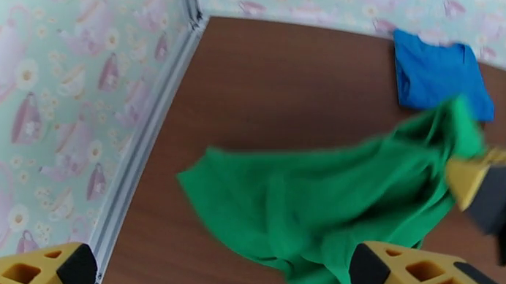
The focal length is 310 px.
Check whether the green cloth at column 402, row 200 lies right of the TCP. Yes.
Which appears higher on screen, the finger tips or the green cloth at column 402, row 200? The green cloth at column 402, row 200.
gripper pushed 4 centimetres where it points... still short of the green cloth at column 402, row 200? Yes.
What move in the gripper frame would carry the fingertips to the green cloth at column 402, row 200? Right 13.5 centimetres, down 7.4 centimetres, forward 9.1 centimetres.
